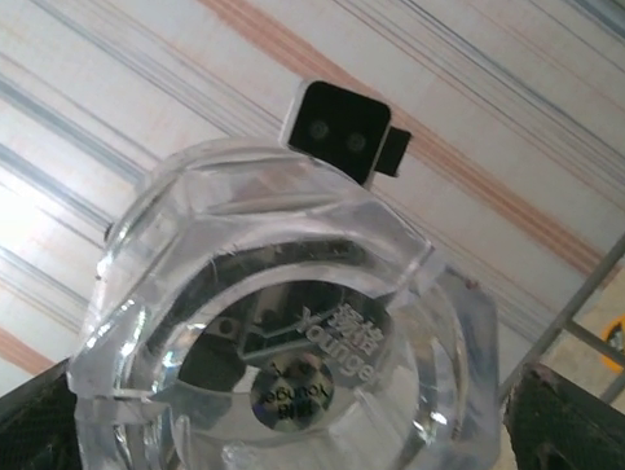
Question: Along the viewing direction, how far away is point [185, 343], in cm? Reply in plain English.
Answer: 7.5 cm from the camera.

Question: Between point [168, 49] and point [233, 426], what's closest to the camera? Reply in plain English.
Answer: Should be point [233, 426].

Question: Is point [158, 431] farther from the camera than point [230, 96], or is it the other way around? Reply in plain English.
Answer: Point [230, 96] is more distant.

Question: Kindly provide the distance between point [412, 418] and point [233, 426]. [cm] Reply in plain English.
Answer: roughly 2.8 cm

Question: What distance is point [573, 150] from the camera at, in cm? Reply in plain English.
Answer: The camera is 59.1 cm from point [573, 150].

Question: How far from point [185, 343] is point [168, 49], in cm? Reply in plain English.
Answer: They're about 56.9 cm apart.

